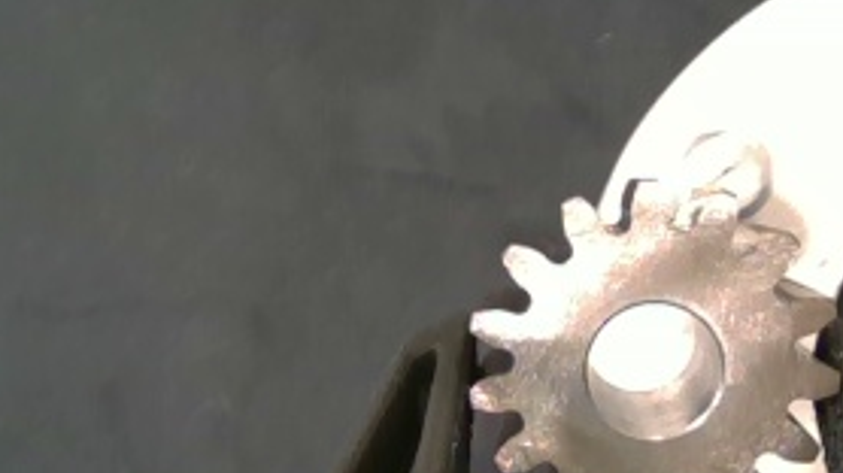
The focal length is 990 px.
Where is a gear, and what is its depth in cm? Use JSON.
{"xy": [653, 441], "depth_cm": 11.2}
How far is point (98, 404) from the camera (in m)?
0.187
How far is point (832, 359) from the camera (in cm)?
11.4
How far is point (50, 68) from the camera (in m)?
0.179
